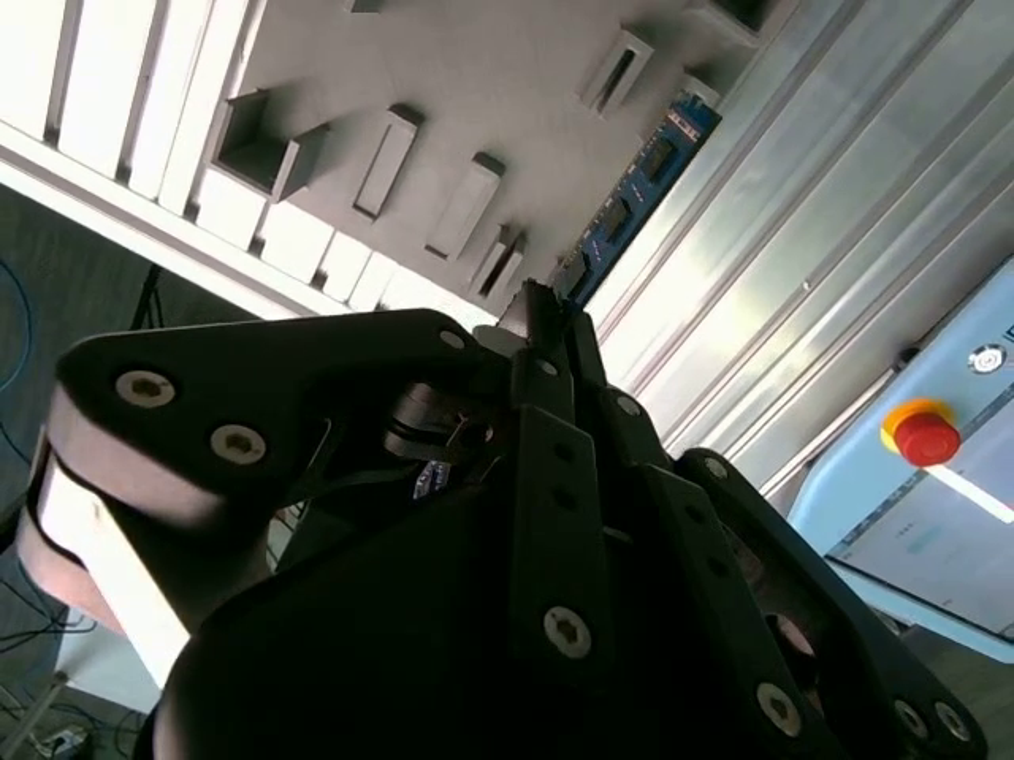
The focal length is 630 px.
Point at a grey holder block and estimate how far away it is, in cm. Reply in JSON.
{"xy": [273, 165], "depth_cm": 31.5}
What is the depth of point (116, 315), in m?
1.343
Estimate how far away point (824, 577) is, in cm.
10.5
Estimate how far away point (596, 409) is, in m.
0.129
